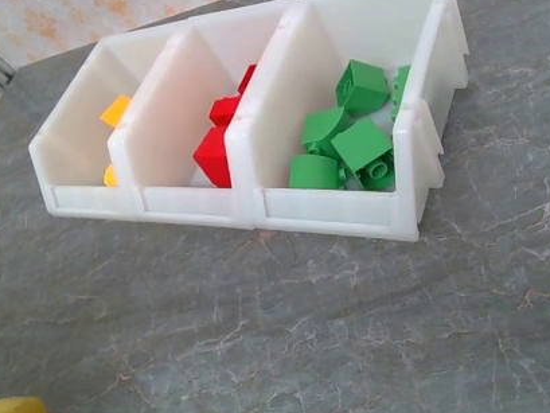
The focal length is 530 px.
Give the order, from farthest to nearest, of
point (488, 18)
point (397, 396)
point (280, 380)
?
point (488, 18) → point (280, 380) → point (397, 396)

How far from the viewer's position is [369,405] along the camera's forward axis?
0.289 m

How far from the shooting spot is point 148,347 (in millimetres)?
394

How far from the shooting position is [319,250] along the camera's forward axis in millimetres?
367

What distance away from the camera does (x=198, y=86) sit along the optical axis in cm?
47.9

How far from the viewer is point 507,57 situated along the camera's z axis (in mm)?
382

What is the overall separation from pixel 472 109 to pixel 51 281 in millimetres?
396

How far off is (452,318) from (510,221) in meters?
0.070

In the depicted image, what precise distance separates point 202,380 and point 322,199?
0.147 meters

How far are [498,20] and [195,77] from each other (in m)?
0.257

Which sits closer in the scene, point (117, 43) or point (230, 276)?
point (230, 276)

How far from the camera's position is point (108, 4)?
738 millimetres

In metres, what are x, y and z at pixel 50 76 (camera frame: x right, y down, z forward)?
(-0.317, -0.184, 0.774)

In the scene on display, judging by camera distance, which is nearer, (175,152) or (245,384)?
(245,384)

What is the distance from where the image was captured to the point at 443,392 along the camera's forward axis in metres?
0.273

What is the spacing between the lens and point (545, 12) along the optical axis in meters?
0.389

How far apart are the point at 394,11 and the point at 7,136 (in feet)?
1.864

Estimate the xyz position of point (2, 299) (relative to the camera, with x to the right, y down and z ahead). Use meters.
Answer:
(-0.264, 0.091, 0.523)

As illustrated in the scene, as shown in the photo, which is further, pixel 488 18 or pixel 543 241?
pixel 488 18

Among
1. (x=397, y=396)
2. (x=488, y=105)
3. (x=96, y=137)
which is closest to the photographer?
(x=397, y=396)

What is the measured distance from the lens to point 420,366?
287 millimetres

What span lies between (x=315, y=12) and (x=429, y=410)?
290mm

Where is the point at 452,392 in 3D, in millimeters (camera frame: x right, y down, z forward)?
(95, 99, 271)
